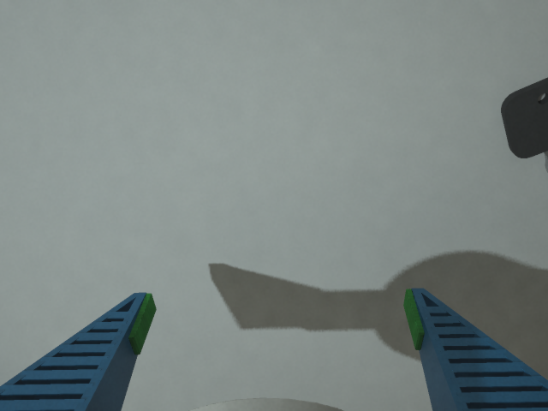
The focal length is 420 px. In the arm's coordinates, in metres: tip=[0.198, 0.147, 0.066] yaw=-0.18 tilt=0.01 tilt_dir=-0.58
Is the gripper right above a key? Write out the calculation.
Key: pixel (547, 123)
Spot straight below the gripper: (281, 249)
Gap right in the picture: about 0.098 m
Gap up in the picture: about 0.059 m
Picture right, in the arm's axes = (cos(yaw), sin(yaw)) = (cos(-0.18), sin(-0.18)) = (0.984, -0.179)
Picture up, in the arm's axes = (-sin(yaw), cos(yaw)) = (0.179, 0.984)
Move = gap right * picture right + gap up * picture up = 0.098 * (0.984, -0.179) + 0.059 * (0.179, 0.984) = (0.107, 0.041) m
New position = tip + move = (0.198, 0.147) + (0.107, 0.041) = (0.305, 0.188) m
Distance to move = sqrt(0.107^2 + 0.041^2) = 0.115 m
Lined up (within 0.02 m)? 0.115 >= 0.02, so no
